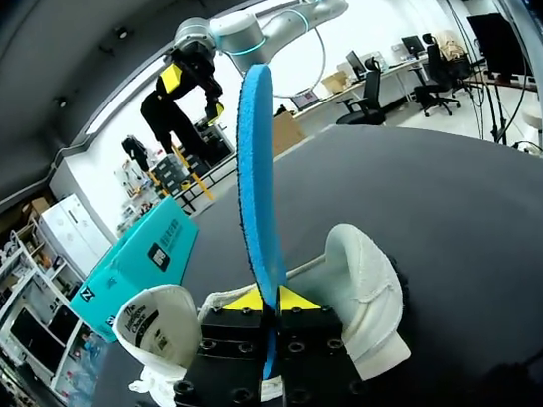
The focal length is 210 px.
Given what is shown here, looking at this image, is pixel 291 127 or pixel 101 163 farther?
pixel 101 163

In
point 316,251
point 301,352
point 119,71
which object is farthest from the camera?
point 119,71

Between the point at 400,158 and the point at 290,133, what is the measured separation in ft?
6.47

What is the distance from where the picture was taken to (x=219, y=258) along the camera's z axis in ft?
1.43

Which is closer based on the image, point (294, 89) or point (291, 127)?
point (291, 127)

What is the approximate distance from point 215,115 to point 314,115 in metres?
2.94

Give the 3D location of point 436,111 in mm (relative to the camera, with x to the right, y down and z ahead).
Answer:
(2371, -1338, 2122)

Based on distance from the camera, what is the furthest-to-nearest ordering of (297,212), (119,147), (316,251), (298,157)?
(119,147) → (298,157) → (297,212) → (316,251)

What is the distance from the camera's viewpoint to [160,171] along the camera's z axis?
8.398 ft

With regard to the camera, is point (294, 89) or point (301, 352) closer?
point (301, 352)

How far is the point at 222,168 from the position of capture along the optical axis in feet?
10.28

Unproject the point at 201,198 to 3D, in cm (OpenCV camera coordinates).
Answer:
(-113.5, -8.3, 327.7)

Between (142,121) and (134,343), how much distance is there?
351.7cm

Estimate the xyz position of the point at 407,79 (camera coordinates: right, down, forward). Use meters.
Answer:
(2.589, -2.398, 2.871)

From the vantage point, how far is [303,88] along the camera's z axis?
282.6 centimetres

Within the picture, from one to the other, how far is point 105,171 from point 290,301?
401.5 cm

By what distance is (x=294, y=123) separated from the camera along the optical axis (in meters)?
2.18

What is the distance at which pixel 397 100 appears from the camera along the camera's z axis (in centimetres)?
310.8

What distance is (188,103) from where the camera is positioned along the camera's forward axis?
8.857ft

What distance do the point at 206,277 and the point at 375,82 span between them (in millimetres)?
2438

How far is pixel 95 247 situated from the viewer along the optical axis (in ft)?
7.31

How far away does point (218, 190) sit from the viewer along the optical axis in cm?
327.2

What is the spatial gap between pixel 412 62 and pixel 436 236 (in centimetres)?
389.1
